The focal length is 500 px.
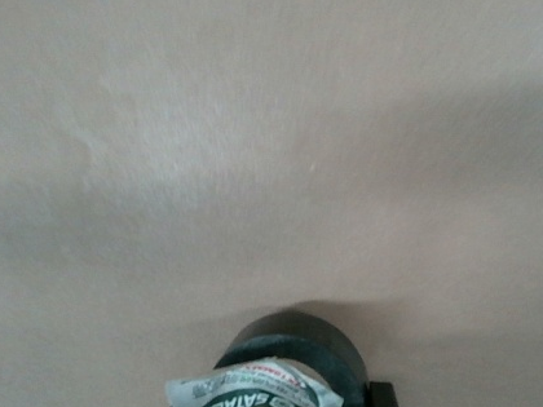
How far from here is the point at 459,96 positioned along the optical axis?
0.146 m

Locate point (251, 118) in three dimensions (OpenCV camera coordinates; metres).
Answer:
(-0.006, -0.027, 0.161)

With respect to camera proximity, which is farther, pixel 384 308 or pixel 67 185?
pixel 67 185

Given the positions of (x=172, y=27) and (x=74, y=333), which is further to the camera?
(x=74, y=333)

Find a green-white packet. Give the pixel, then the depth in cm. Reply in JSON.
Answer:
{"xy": [244, 402], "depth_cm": 12.3}

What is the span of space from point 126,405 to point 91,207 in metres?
0.074

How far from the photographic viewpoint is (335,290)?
0.531 feet

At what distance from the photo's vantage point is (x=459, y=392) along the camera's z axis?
0.157 meters

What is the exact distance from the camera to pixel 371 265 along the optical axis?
0.158m

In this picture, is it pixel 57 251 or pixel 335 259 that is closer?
pixel 335 259

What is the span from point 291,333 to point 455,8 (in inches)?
4.09

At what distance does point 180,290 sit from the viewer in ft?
0.573

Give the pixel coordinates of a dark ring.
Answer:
[304,332]

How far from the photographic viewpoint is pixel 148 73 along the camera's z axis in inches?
6.58

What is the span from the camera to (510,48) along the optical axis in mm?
141

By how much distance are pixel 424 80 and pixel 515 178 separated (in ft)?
0.131

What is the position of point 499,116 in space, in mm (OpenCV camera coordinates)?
(67, -26, 144)

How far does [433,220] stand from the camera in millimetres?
152
